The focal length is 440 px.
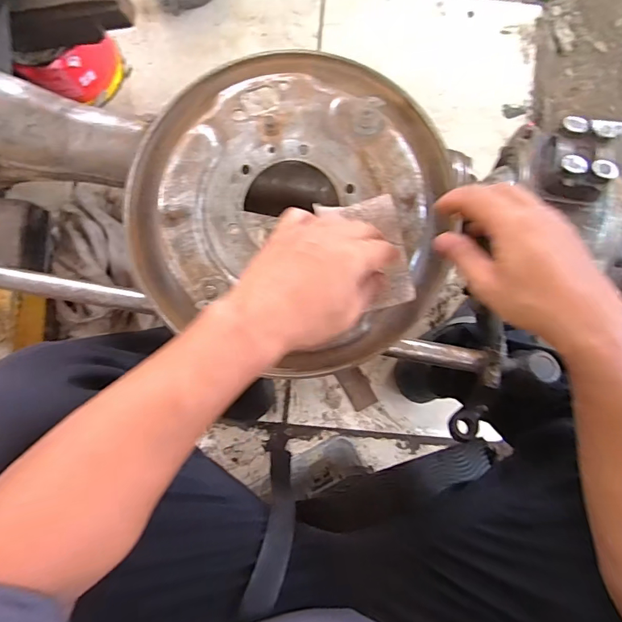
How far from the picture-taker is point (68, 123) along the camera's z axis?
0.425 metres

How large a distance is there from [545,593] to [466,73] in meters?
0.799

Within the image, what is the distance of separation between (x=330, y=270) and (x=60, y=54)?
0.601m

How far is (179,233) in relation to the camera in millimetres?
400

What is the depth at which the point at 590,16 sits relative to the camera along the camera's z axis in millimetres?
830

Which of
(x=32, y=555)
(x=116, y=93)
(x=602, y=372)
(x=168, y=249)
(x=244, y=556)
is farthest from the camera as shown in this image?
(x=116, y=93)

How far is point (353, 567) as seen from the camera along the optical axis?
387 mm

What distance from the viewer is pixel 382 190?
15.90 inches

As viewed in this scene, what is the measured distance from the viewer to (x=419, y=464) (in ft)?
1.764

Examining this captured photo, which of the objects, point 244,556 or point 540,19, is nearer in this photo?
point 244,556

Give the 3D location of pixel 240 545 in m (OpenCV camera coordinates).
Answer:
(-0.056, 0.187, 0.349)

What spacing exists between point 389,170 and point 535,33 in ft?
2.085

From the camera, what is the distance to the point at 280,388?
75.7cm

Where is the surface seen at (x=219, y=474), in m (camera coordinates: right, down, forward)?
(-0.084, 0.150, 0.401)

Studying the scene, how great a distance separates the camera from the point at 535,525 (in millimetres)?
346

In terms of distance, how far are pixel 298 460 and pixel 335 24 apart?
76.7cm

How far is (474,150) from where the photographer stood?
0.799 meters

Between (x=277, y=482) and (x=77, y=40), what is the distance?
24.76 inches

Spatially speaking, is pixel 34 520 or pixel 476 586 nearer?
pixel 34 520

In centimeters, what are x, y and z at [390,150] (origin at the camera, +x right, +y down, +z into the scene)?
(7.3, -14.8, 40.4)

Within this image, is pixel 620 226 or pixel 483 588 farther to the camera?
pixel 620 226

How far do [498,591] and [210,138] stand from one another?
46.1 centimetres

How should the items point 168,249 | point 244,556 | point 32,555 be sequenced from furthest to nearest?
point 168,249
point 244,556
point 32,555
